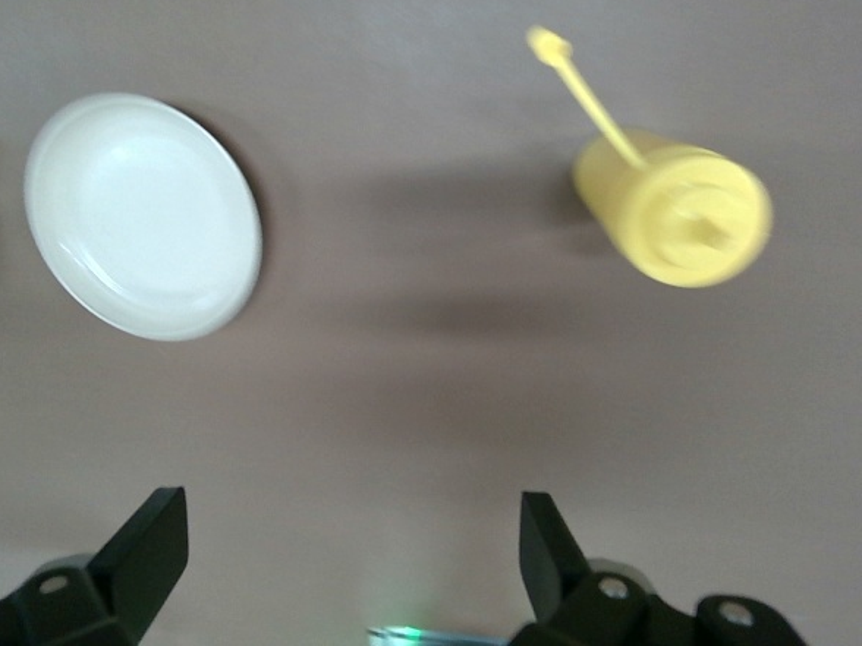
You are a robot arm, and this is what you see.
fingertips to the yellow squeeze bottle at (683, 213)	0.19 metres
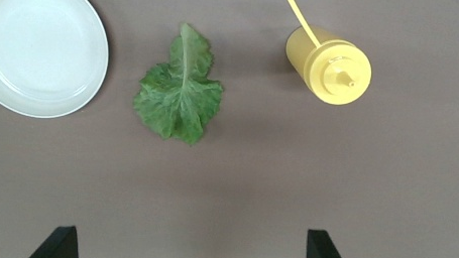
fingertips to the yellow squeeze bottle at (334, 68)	0.26 metres
